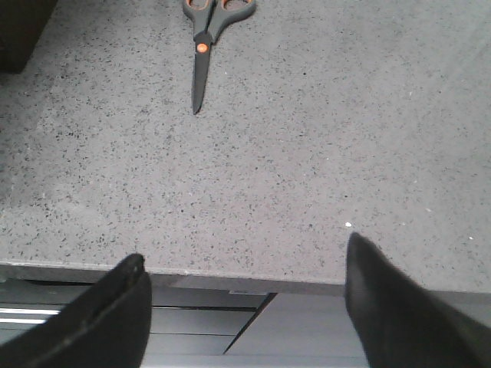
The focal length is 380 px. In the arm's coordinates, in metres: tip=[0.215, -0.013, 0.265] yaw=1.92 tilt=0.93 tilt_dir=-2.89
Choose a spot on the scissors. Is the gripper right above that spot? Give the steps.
Scissors: at (210, 18)
Spot straight below the gripper: (223, 353)
Gap right in the picture ≈ -0.019 m
Gap up in the picture ≈ 0.328 m
Picture right, in the arm's axes = (cos(yaw), sin(yaw)) = (cos(1.92), sin(1.92)) = (-0.342, 0.940)
Picture up, in the arm's axes = (-sin(yaw), cos(yaw)) = (-0.940, -0.342)
Move = gap right × picture right + gap up × picture up = -0.019 × (-0.342, 0.940) + 0.328 × (-0.940, -0.342) = (-0.302, -0.130) m
Goal = tip + move = (0.215, -0.013) + (-0.302, -0.130) = (-0.087, -0.143) m
Distance to move = √((-0.302)² + (-0.130)²) = 0.329 m
Lined up (within 0.02 m)? 0.329 ≥ 0.02, so no
